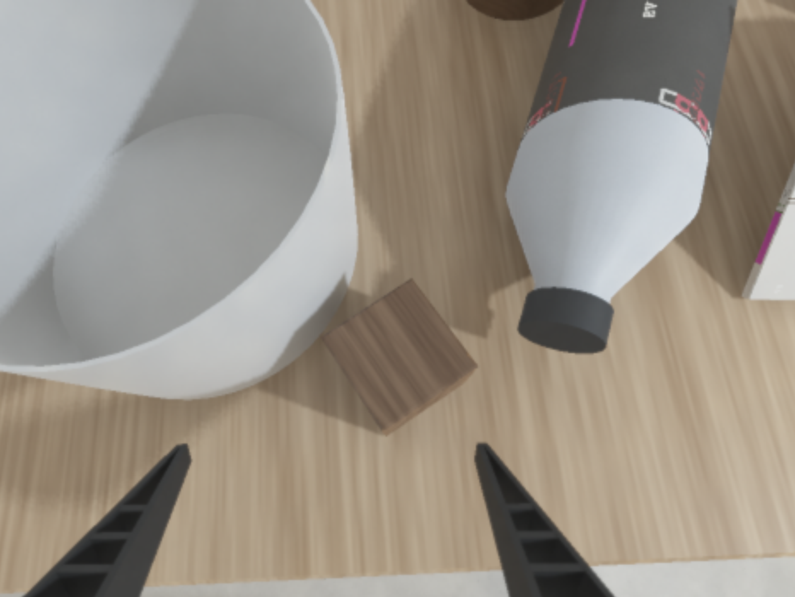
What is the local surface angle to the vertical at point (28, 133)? 2°.
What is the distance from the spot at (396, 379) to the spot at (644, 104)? 5 in.
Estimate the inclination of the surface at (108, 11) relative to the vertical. 2°.
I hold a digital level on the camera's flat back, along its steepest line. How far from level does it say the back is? 20°.
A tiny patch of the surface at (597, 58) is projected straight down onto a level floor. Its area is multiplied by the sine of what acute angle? 58°.
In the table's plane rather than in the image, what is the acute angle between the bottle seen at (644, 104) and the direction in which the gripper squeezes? 70°.
